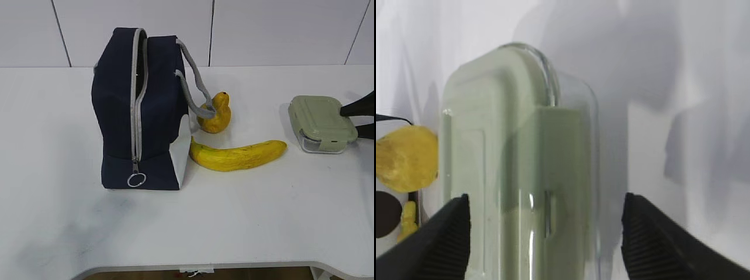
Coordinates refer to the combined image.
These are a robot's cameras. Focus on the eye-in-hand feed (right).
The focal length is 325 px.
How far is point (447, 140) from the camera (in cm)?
18.6
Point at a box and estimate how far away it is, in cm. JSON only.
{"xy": [527, 200], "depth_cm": 13.1}
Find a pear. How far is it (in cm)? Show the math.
Location: (396, 160)
Edges: (386, 134), (408, 192)
Size in pixels = sqrt((408 - 386)^2 + (192 - 134)^2) = 62 px
Physical size ≈ 6.3 cm
Distance = focal length * physical size / size in pixels = 325 * 6.3 / 62 = 33.0 cm
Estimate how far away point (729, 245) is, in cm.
12.7
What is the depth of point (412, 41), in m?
0.431
